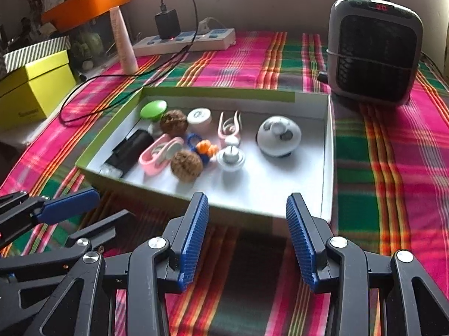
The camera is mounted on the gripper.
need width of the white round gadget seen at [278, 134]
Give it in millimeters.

42 mm.

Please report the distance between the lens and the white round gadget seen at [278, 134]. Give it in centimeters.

21.5 cm.

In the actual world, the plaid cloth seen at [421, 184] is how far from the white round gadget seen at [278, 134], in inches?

6.1 in.

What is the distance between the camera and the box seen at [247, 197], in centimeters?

19.1 cm.

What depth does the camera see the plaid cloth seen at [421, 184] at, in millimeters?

173 mm.

